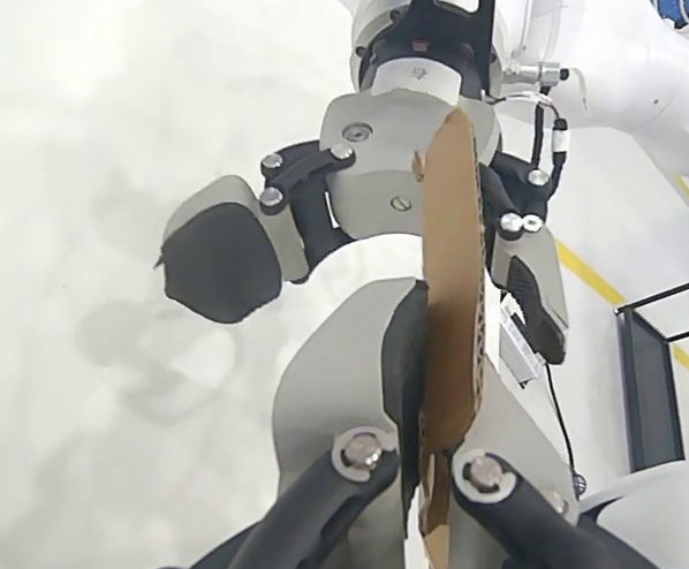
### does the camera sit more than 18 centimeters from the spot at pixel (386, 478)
No.

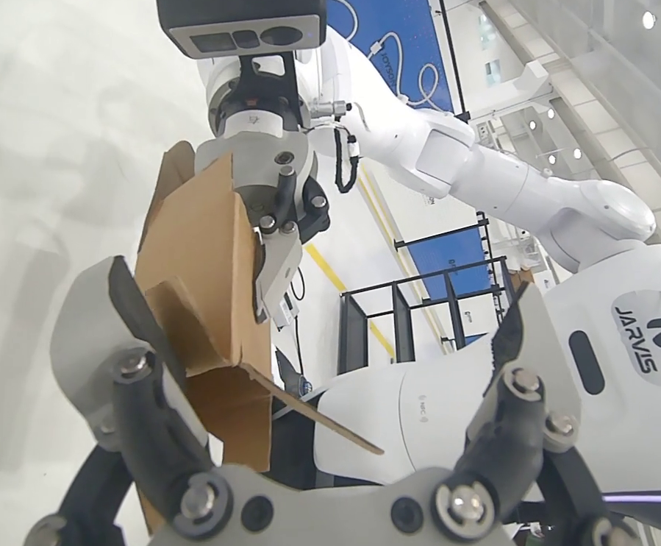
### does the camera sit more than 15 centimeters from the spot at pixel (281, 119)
Yes.

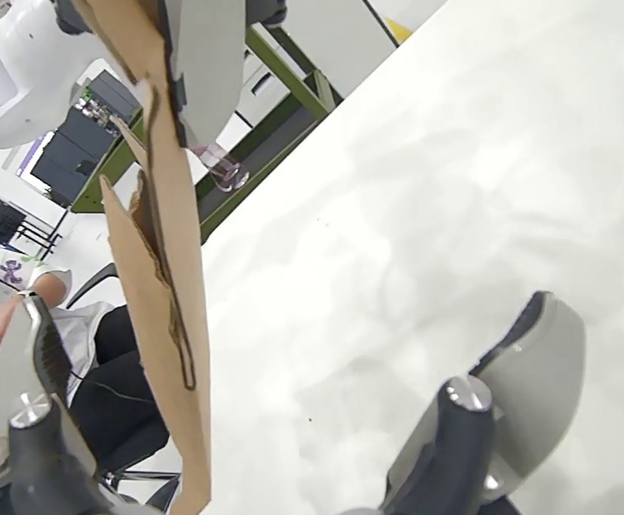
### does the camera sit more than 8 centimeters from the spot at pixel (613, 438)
Yes.

